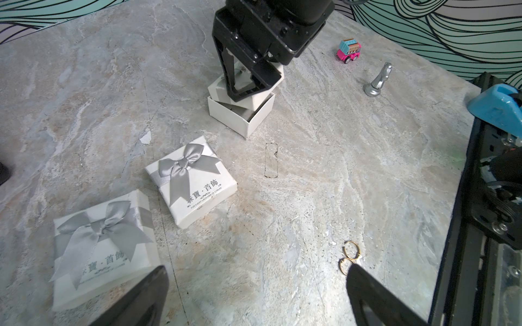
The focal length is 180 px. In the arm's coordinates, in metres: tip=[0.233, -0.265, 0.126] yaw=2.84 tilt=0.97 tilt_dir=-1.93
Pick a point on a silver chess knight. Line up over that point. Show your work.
Silver chess knight: pixel (377, 80)
Where the gripper would land: (247, 271)
Gap right in the picture ≈ 0.231 m
Gap up in the picture ≈ 0.289 m
Picture right, in the arm's axes = (cos(yaw), sin(yaw)) = (cos(2.84), sin(2.84)) = (-0.955, 0.297)
Picture up, in the arm's axes = (-sin(yaw), cos(yaw)) = (-0.297, -0.955)
Move = gap right × picture right + gap up × picture up = 0.231 × (-0.955, 0.297) + 0.289 × (-0.297, -0.955) = (-0.306, -0.207) m
Target = tip + move = (0.233, -0.265) + (-0.306, -0.207) = (-0.073, -0.472) m
Length of the move = √((-0.306)² + (-0.207)²) = 0.369 m
Already lined up (within 0.02 m)? 0.369 ≥ 0.02, so no
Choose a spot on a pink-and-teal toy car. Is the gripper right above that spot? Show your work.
Pink-and-teal toy car: pixel (348, 50)
Where the gripper would land: (247, 271)
Gap right in the picture ≈ 0.194 m
Gap up in the picture ≈ 0.366 m
Picture right, in the arm's axes = (cos(yaw), sin(yaw)) = (cos(2.84), sin(2.84)) = (-0.955, 0.297)
Picture up, in the arm's axes = (-sin(yaw), cos(yaw)) = (-0.297, -0.955)
Move = gap right × picture right + gap up × picture up = 0.194 × (-0.955, 0.297) + 0.366 × (-0.297, -0.955) = (-0.294, -0.292) m
Target = tip + move = (0.233, -0.265) + (-0.294, -0.292) = (-0.061, -0.557) m
Length of the move = √((-0.294)² + (-0.292)²) = 0.414 m
Lined up (within 0.02 m)? 0.414 ≥ 0.02, so no
